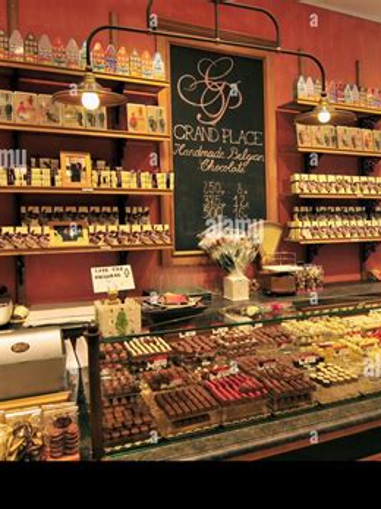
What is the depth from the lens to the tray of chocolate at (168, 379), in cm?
182.3
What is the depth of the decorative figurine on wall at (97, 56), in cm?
338.9
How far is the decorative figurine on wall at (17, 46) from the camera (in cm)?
311.7
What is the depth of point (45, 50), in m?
3.207
